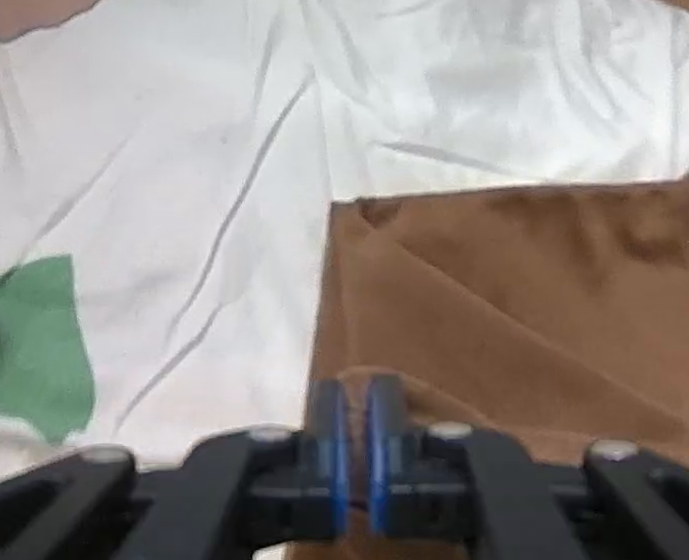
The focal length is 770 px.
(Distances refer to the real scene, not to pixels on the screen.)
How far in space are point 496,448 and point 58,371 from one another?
0.658 feet

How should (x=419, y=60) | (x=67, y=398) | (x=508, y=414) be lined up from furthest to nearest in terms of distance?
1. (x=419, y=60)
2. (x=508, y=414)
3. (x=67, y=398)

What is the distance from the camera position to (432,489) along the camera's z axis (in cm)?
9.9

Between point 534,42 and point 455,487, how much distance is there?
12.86 inches

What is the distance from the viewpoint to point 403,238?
306 millimetres

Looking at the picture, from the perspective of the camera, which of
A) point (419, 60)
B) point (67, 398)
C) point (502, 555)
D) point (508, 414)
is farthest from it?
point (419, 60)

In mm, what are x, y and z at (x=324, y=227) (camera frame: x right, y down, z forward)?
(-8, -22, 309)

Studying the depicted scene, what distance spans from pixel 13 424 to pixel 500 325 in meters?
0.194

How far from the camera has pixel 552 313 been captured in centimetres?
31.8

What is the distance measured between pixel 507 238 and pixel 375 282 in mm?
67

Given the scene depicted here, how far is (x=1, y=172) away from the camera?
278 mm

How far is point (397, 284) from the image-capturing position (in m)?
0.299

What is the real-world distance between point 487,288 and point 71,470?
24.2cm

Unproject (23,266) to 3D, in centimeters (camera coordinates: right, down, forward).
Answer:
(-12.0, -0.4, 26.5)

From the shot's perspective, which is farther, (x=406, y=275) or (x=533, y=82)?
(x=533, y=82)

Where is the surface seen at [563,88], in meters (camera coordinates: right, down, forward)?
(0.114, -0.098, 0.371)

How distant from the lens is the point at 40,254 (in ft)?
0.882

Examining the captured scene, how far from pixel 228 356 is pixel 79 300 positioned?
60mm

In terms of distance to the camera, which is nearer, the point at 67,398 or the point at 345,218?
the point at 67,398

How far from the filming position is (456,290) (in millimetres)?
307

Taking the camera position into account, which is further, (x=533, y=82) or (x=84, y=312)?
(x=533, y=82)

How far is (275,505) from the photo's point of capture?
0.099 metres

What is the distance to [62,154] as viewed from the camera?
11.28 inches
